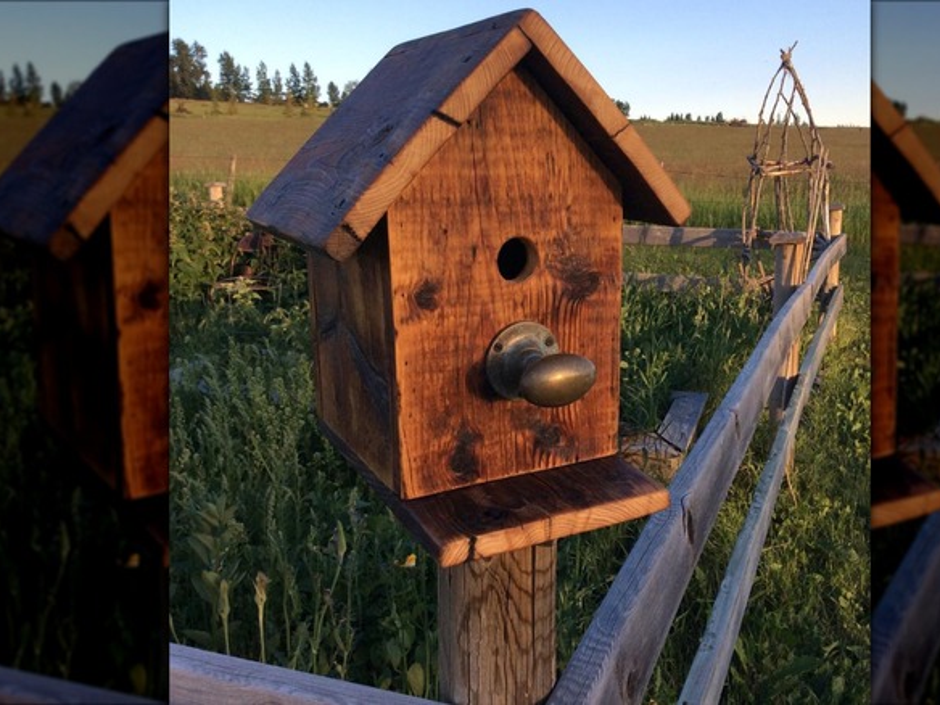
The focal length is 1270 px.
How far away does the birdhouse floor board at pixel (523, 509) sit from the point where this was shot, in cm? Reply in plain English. The estimated depth of the birdhouse floor board at pixel (523, 509) from the camera is 93.8 cm.
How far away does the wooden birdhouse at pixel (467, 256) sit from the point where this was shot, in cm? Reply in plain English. The estimated depth of the wooden birdhouse at pixel (467, 256) from the camera is 92.8 cm.
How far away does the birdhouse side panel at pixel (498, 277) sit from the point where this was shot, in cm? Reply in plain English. The estimated depth of the birdhouse side panel at pixel (498, 277) from the camera is 94.8 cm.
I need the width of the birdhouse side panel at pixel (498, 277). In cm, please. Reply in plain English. To fit around the birdhouse side panel at pixel (498, 277), the fingers should spread 16.6 cm.
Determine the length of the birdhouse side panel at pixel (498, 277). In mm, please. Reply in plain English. A ruler laid along the birdhouse side panel at pixel (498, 277) would read about 305 mm.
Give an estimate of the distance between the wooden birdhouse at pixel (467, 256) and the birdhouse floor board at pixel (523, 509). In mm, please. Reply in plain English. The actual distance between the wooden birdhouse at pixel (467, 256) and the birdhouse floor board at pixel (523, 509) is close to 190 mm.
